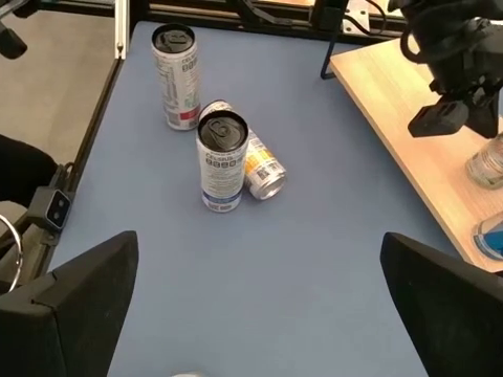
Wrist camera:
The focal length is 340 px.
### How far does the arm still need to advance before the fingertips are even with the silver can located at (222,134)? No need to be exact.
0.25 m

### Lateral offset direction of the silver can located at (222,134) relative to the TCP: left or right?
left

